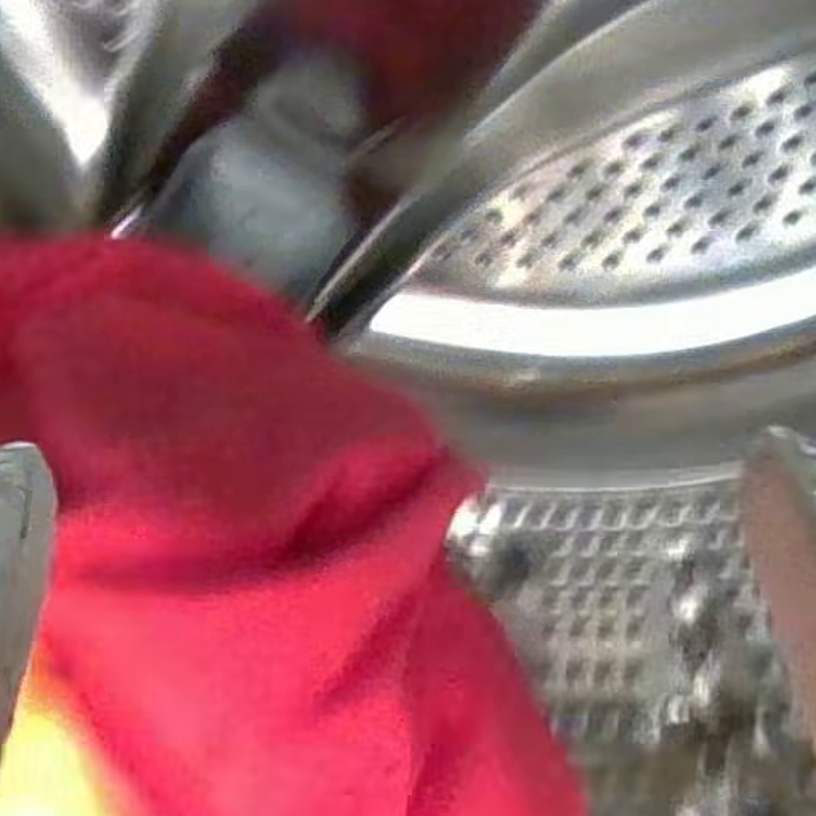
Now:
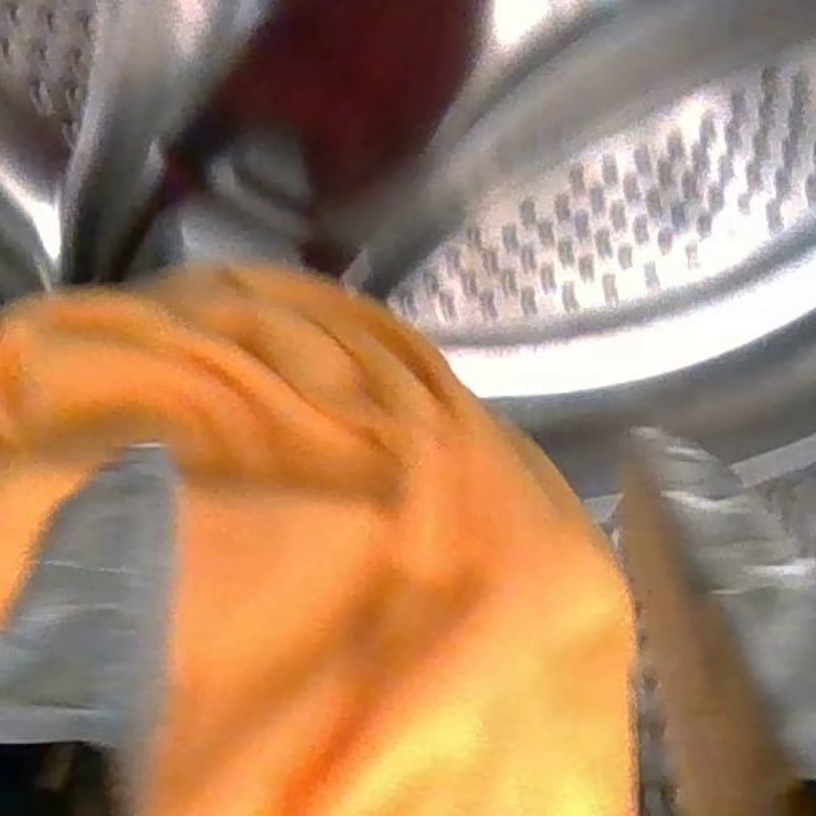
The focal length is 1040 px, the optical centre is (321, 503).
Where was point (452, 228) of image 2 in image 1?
[501, 182]
